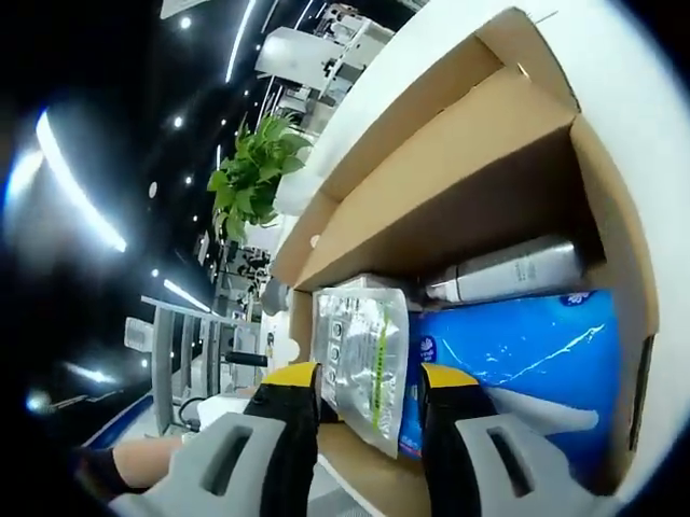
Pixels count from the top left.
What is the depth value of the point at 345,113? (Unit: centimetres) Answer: 66 cm
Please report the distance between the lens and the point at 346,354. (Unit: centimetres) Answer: 17 cm
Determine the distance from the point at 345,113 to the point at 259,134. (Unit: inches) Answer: 13 in
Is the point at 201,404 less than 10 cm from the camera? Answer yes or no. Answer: no
